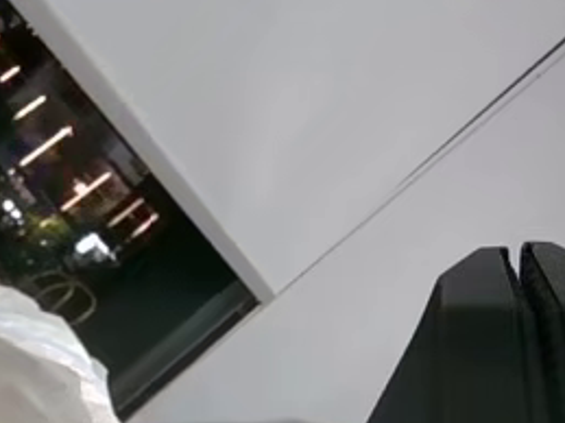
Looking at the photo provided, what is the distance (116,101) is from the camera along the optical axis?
115.1 cm

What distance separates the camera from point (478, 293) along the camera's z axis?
81mm

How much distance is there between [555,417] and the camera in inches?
2.68

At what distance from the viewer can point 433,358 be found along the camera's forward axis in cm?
7.7
